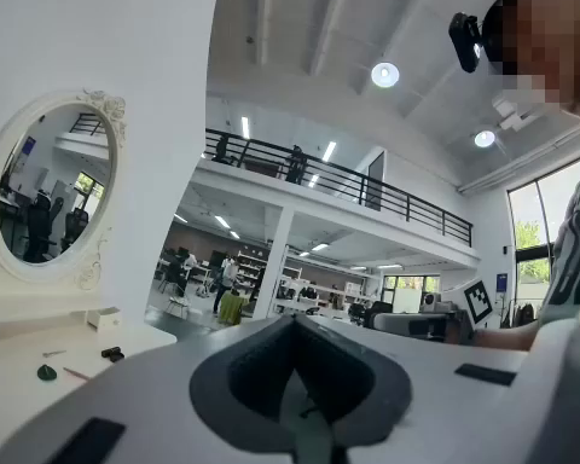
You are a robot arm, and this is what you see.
How far back from the lens is the spot at (186, 162) in cm? Roughly is fine.
119

Compute the depth of the spot at (445, 114) in camera coordinates. Give it in cm. Roughly is fine.
331

What's the camera depth reading for the spot at (149, 88) in cm? Roughly is fine.
56

Of the two, the spot at (158, 87) and the spot at (190, 313), which one is farther back?
spot at (190, 313)

Could you estimate how far the spot at (139, 97) is from the camera in cm? Roughly is fine.
53

How far does the spot at (225, 123) lie from the point of view of this shot in cm? Roughly is fine.
516

